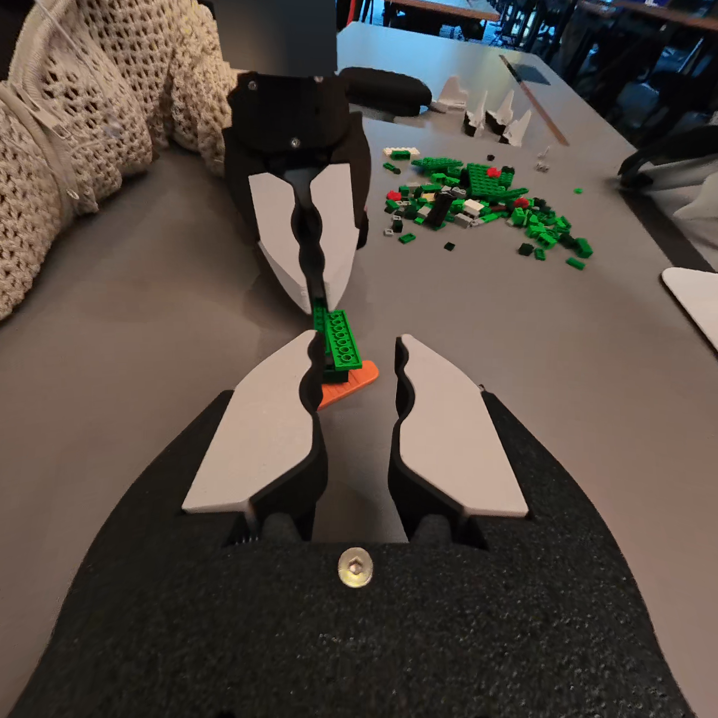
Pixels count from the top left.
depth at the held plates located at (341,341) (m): 0.183
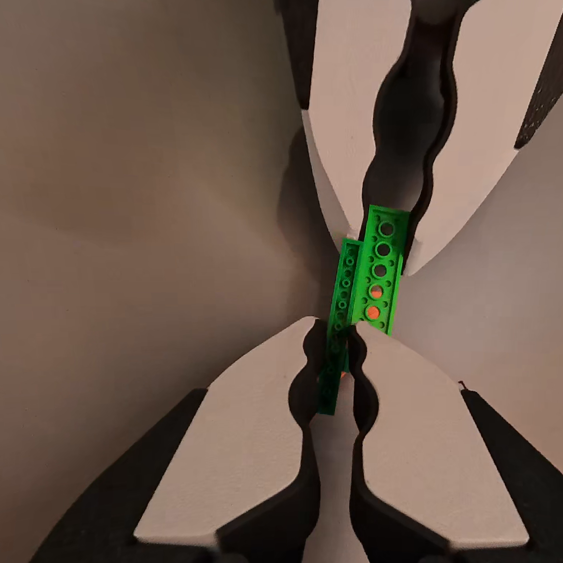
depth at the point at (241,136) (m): 0.186
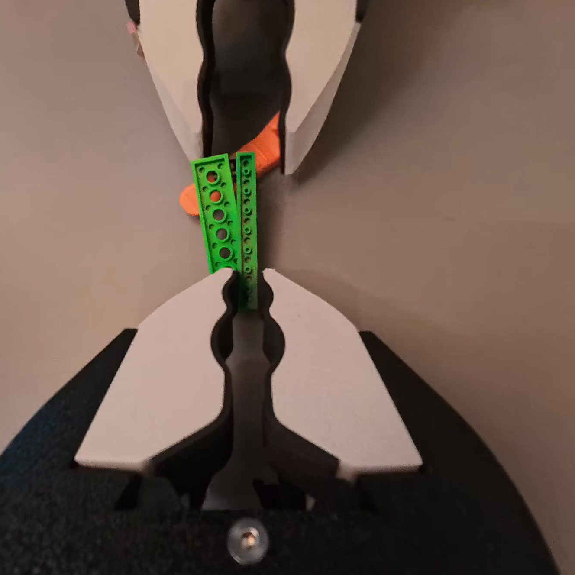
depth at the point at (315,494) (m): 0.072
